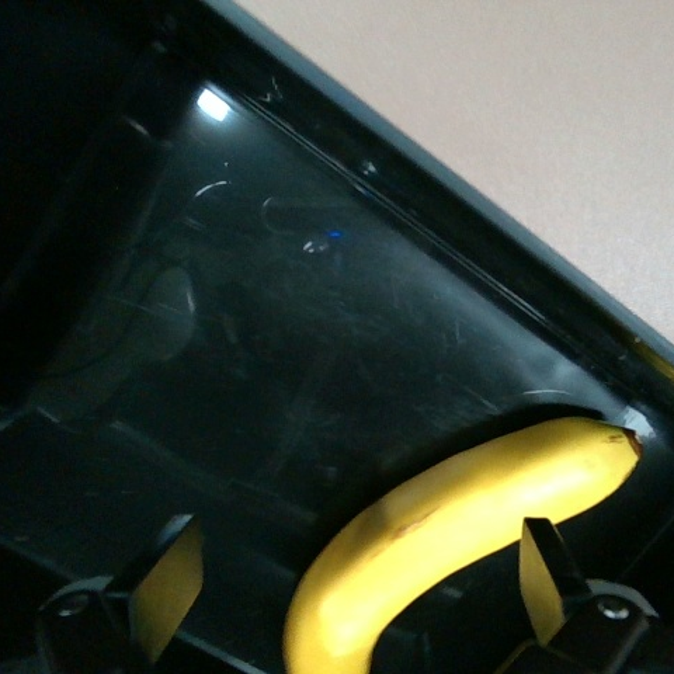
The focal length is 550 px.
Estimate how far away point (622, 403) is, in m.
0.241
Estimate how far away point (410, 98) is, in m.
0.208
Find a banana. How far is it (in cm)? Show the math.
Location: (461, 511)
Endpoints: (284, 650), (597, 421)
Size in pixels = √((597 - 284)² + (650 - 421)²) = 388 px
Real size ≈ 15.8 cm
Distance = focal length × real size / size in pixels = 550 × 15.8 / 388 = 22.4 cm
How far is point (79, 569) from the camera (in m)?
0.239
